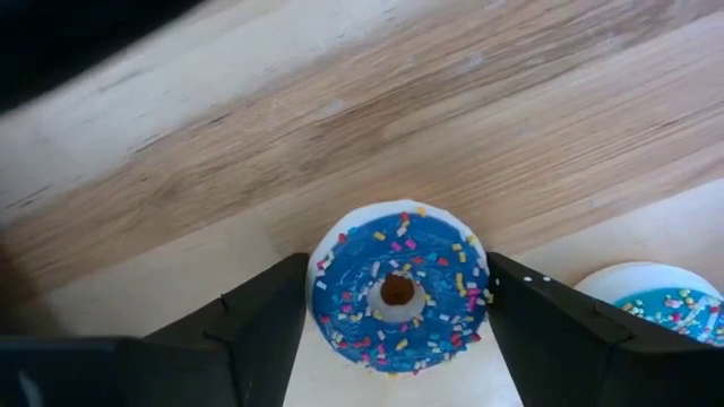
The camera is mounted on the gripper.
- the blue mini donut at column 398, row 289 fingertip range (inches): 0.4
